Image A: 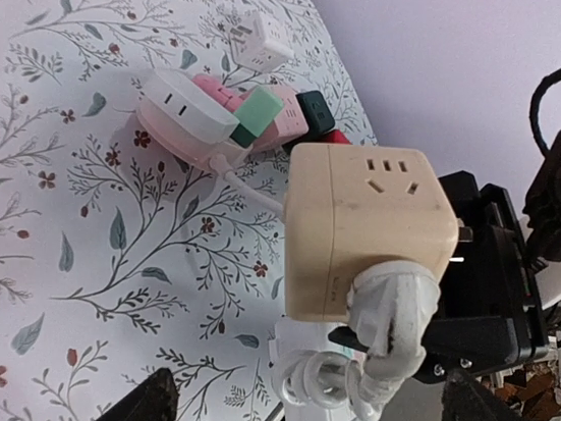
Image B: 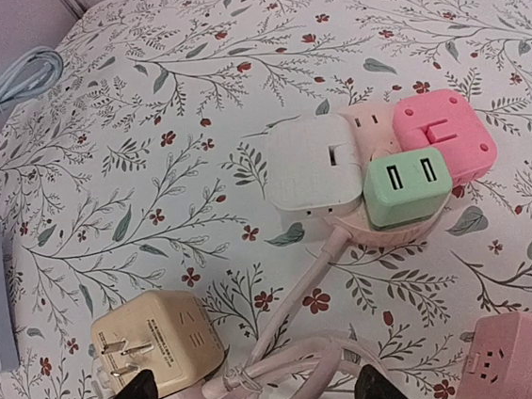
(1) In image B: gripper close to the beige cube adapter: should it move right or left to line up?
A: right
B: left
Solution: B
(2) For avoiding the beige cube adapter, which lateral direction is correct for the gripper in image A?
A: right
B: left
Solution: B
